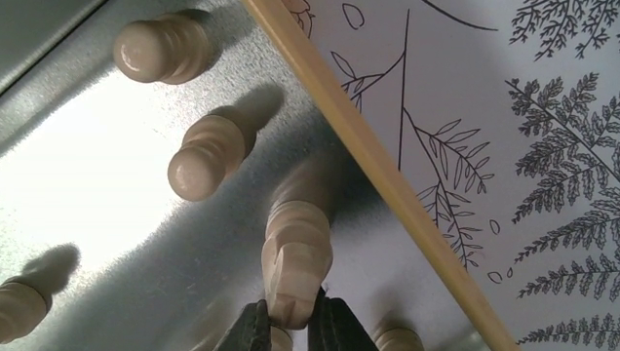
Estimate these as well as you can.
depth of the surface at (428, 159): 11.6 cm
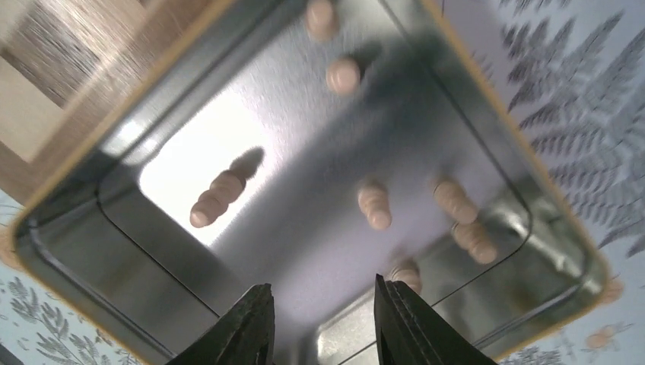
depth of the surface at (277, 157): 17.0 cm
